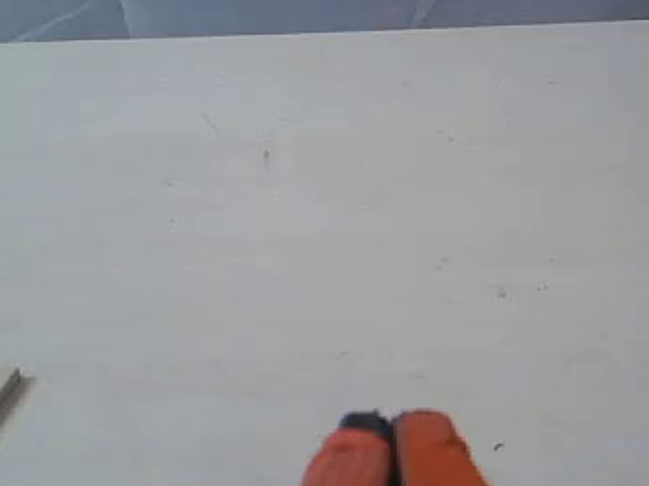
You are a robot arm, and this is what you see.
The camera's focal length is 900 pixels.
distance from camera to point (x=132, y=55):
0.667 metres
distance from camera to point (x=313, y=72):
0.620 metres
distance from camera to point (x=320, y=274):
0.431 metres
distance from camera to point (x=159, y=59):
0.657 metres
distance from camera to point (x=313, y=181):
0.501 metres
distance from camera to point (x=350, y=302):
0.413 metres
